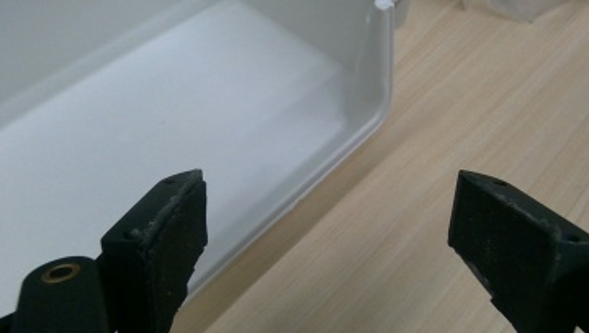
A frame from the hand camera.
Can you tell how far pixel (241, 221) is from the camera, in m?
0.191 metres
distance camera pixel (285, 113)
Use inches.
9.0 inches
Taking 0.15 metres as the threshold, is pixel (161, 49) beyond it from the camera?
yes
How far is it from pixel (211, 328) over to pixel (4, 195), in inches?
6.0 inches
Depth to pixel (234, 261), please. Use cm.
18.3 centimetres
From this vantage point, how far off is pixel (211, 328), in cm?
16.8 centimetres
